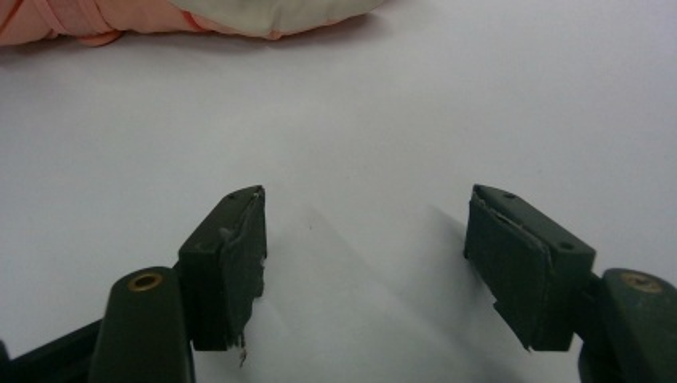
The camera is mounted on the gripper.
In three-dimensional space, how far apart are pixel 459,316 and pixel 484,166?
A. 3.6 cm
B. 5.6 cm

B. 5.6 cm

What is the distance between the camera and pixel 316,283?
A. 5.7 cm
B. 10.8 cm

B. 10.8 cm

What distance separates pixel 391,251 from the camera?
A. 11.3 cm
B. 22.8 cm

A. 11.3 cm

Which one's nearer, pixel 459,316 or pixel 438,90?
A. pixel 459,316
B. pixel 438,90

A. pixel 459,316

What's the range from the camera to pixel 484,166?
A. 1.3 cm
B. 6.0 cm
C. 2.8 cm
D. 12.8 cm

D. 12.8 cm

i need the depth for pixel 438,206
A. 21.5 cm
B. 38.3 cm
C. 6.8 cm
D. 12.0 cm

D. 12.0 cm

